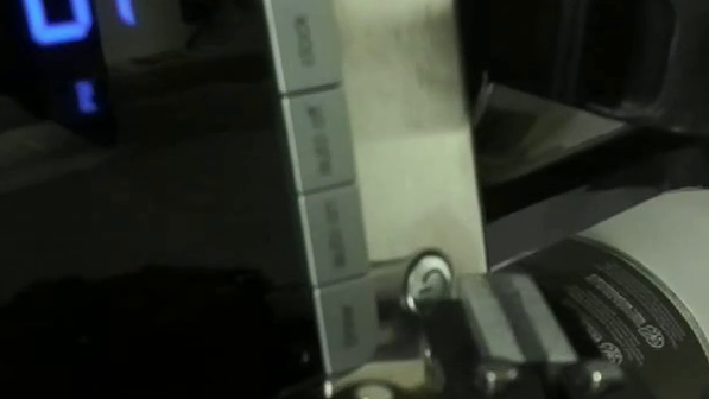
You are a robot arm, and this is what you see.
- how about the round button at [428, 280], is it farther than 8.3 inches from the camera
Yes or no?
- no
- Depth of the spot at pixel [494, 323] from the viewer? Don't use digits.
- six inches
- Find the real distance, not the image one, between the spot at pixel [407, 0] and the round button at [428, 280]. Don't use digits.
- two inches
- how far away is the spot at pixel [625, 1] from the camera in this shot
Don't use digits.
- seven inches
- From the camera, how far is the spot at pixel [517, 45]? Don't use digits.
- seven inches
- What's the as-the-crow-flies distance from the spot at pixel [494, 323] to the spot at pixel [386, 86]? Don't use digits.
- two inches
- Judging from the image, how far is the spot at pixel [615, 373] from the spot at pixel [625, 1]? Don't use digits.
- three inches
